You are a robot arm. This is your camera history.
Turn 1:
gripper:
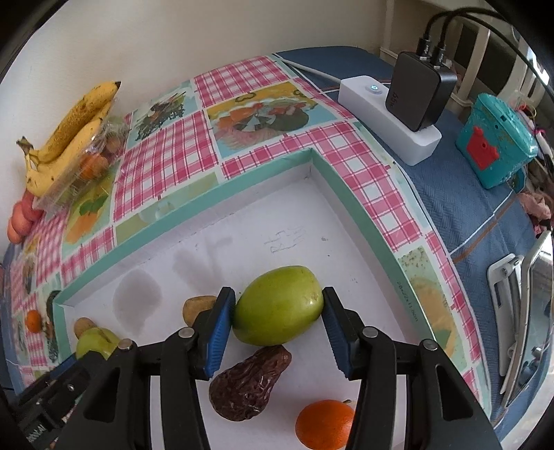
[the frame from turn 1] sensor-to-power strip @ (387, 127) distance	6.1 in
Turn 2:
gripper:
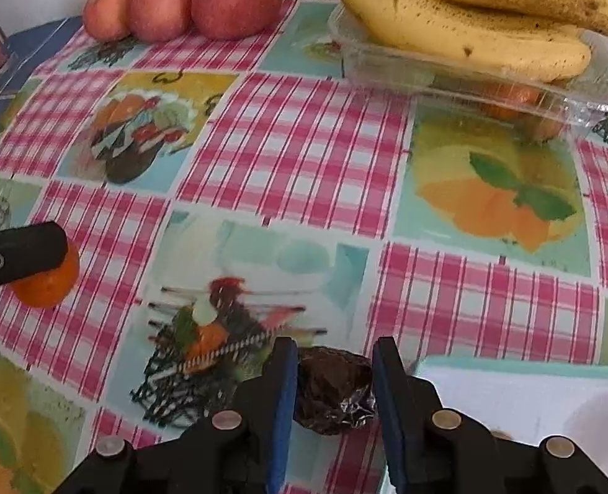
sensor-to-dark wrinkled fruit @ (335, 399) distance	3.9 in
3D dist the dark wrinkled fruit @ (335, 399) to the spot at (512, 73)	7.3 in
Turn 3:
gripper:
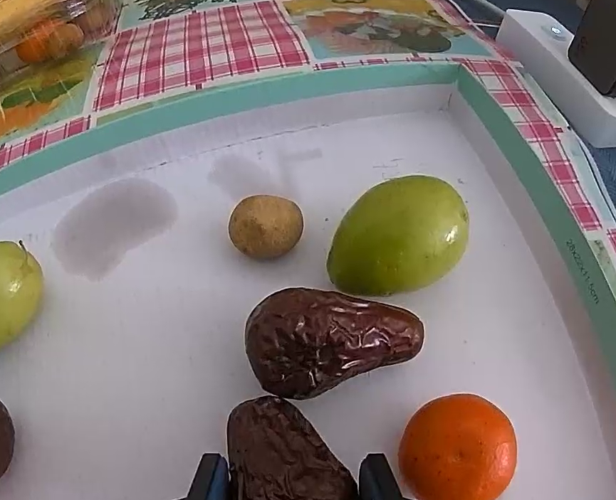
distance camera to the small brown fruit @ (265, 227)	6.0 in
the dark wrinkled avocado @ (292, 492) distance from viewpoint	3.8 in
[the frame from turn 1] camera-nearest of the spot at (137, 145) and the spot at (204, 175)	the spot at (204, 175)
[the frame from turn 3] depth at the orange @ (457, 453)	4.0 in
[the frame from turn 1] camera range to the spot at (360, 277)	5.0 in
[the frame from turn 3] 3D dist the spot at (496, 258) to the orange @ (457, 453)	3.6 in
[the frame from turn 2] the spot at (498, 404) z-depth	5.6 in
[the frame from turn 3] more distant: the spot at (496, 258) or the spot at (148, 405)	the spot at (496, 258)
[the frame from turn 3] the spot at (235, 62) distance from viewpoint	9.2 in
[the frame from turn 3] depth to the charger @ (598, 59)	7.8 in
